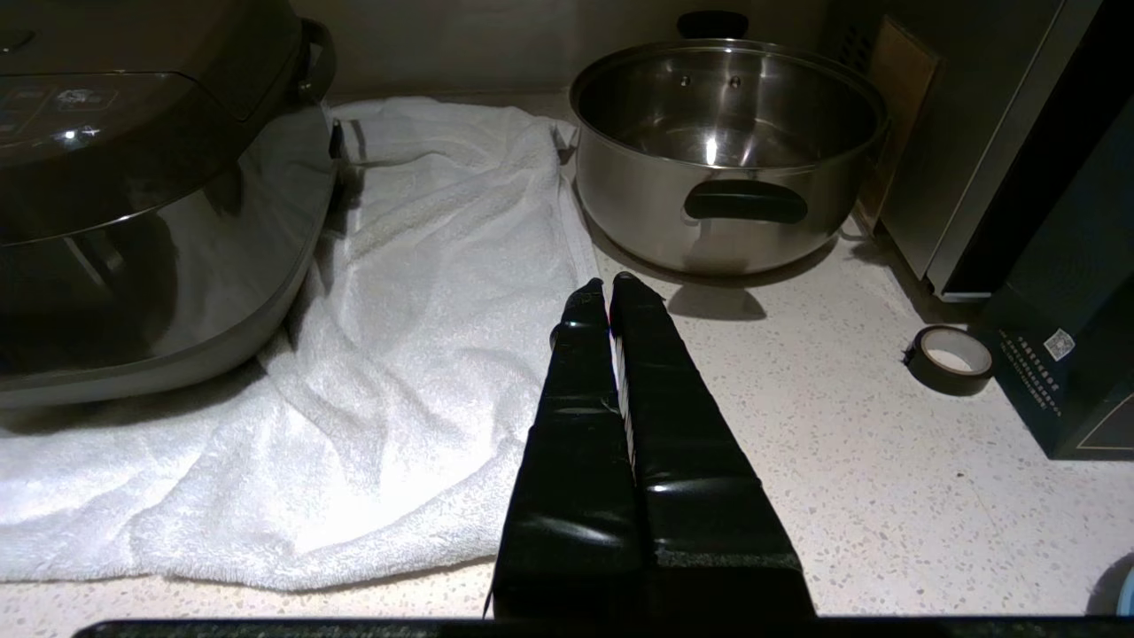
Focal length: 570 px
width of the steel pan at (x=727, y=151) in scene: 0.216m
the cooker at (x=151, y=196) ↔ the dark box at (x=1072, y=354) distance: 0.524m
